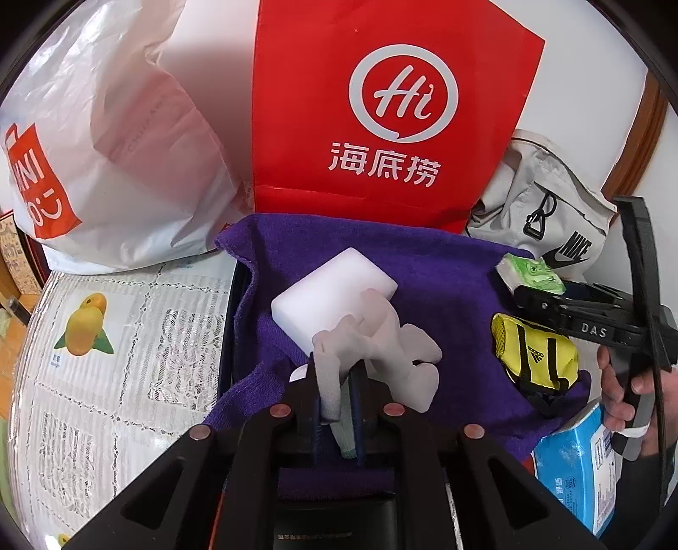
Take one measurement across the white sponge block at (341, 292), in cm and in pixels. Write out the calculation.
Actual size ≈ 8.1 cm
Edge pixels: (284, 332), (378, 267)
Size in the image = sqrt((378 - 284)^2 + (332 - 267)^2) = 114 px
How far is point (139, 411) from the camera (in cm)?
13.2
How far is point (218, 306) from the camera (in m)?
0.20
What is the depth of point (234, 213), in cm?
23.2
